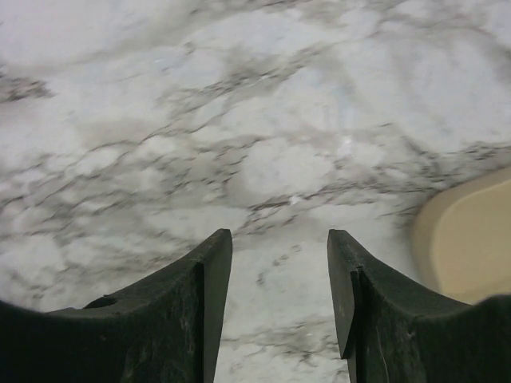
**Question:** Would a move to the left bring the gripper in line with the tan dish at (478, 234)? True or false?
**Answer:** false

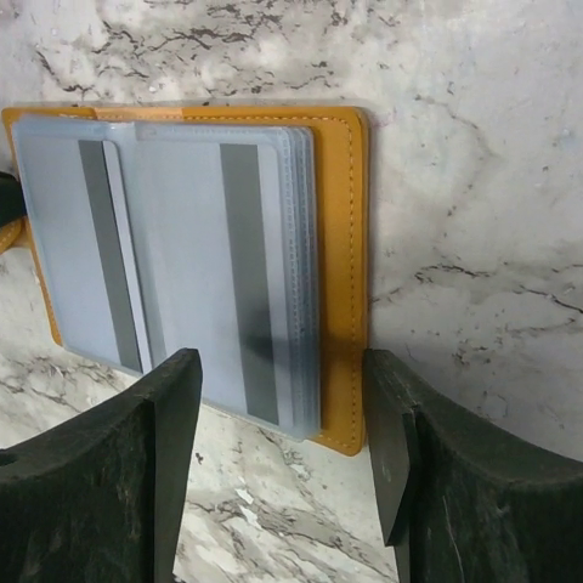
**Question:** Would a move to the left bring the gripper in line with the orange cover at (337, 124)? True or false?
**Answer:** false

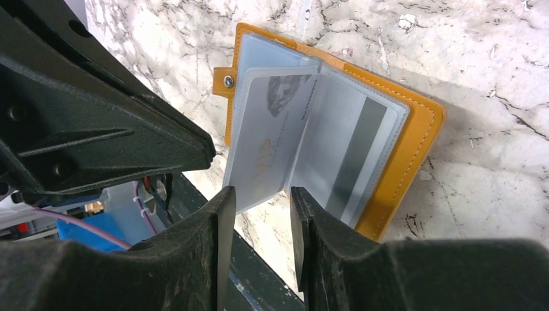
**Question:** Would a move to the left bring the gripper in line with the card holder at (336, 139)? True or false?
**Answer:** false

